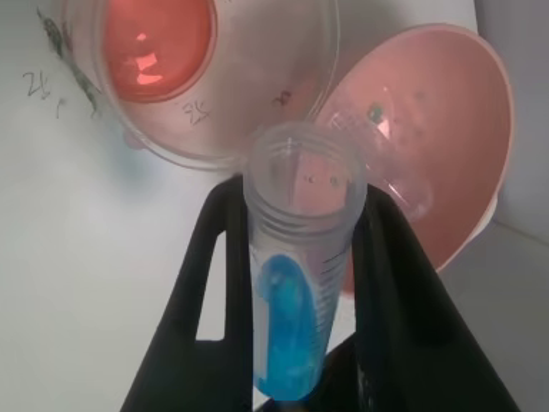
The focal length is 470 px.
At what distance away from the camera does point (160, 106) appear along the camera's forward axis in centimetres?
24.1

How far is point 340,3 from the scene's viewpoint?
27.1 cm

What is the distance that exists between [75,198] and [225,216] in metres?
0.152

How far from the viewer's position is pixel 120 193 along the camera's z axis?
0.248 m

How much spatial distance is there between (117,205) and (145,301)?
0.066 metres

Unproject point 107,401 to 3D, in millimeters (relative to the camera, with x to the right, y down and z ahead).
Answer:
(-109, 127, 295)

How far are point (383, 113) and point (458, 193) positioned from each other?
0.231ft

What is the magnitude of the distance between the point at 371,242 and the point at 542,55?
27.3cm

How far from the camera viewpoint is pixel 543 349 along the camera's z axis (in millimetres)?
459

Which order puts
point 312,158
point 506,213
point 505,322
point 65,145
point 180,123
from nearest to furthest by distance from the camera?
point 312,158 < point 65,145 < point 180,123 < point 506,213 < point 505,322

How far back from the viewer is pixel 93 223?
0.247 meters

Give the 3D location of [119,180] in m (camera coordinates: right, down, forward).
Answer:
(-0.083, -0.013, 0.245)

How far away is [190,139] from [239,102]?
1.36 inches

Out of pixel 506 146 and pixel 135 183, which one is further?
pixel 506 146

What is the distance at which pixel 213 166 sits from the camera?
269 millimetres

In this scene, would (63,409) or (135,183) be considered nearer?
(135,183)

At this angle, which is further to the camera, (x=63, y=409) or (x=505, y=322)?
(x=505, y=322)

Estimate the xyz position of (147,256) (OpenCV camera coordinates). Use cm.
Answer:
(-7.4, 3.0, 27.0)

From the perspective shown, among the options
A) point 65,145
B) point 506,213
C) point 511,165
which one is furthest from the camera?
point 506,213

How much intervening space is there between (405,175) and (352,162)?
0.685ft

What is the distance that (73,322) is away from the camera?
0.860 feet

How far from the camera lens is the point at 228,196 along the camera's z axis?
12.0 centimetres

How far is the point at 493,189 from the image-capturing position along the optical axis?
0.948 ft
